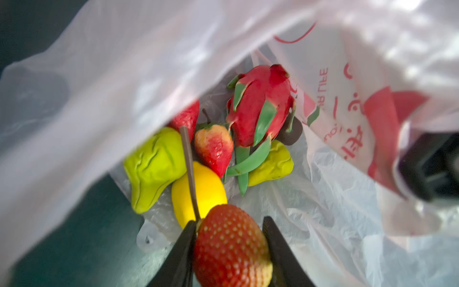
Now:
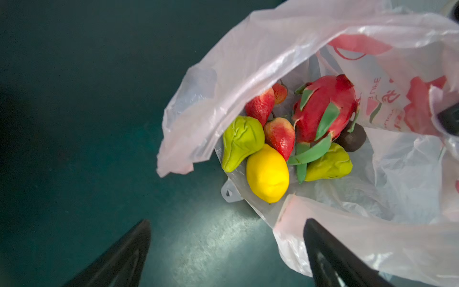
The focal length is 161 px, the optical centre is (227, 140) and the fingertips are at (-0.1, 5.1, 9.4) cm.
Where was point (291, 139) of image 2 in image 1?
[226, 149]
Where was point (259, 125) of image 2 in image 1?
[179, 141]
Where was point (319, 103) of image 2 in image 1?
[254, 101]
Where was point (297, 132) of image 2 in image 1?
[233, 136]
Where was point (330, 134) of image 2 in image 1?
[269, 137]
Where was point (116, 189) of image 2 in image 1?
out of view
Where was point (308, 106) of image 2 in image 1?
[242, 105]
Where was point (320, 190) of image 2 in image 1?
[265, 198]
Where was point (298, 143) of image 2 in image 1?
[237, 148]
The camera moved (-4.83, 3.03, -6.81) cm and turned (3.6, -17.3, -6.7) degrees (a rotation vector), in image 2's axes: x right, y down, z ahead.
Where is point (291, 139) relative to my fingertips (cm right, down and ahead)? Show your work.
Same point in image 1: (226, 149)
Lens distortion: small
Corrected for the turn = (226, 149) rotated by (-3.6, 17.3, 6.7) degrees = (274, 163)
Disparity in y = 163 − 139 = 24 px
Pixels from centre = 163 − 140 = 23 px
Depth = (focal length × move down − pixels from centre × move ahead) / disparity = (161 × 3.03 − 23 × (-6.81)) / 24 = (487.83 − (-156.63)) / 24 = 644.46 / 24 = 26.9 cm
Right of the camera = (x − centre x) × depth / focal length = (291 − 227) × 26.9 / 161 = 10.7 cm
Down from the camera = (y − centre y) × depth / focal length = (139 − 140) × 26.9 / 161 = -0.2 cm
Offset = (right, down, depth) − fingertips = (10.7, -0.2, 26.9) − (-0.1, 5.1, 9.4) = (10.8, -5.3, 17.5) cm
Between the fingers? no
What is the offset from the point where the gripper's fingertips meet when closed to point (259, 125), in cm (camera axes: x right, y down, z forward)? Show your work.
Same point in image 1: (179, 141)
Lens distortion: small
Corrected for the turn = (179, 141) rotated by (-3.6, 17.3, 6.7) degrees = (228, 148)
Disparity in x = 228 − 259 = -31 px
Pixels from centre = 228 − 227 = 1 px
Depth = (focal length × move right − pixels from centre × move ahead) / disparity = (161 × (-4.83) − 1 × (-6.81)) / (-31) = (-777.63 − (-6.81)) / (-31) = -770.82 / (-31) = 24.9 cm
Right of the camera = (x − centre x) × depth / focal length = (259 − 227) × 24.9 / 161 = 4.9 cm
Down from the camera = (y − centre y) × depth / focal length = (125 − 140) × 24.9 / 161 = -2.3 cm
Offset = (right, down, depth) − fingertips = (4.9, -2.3, 24.9) − (-0.1, 5.1, 9.4) = (5.0, -7.4, 15.5) cm
Between the fingers? no
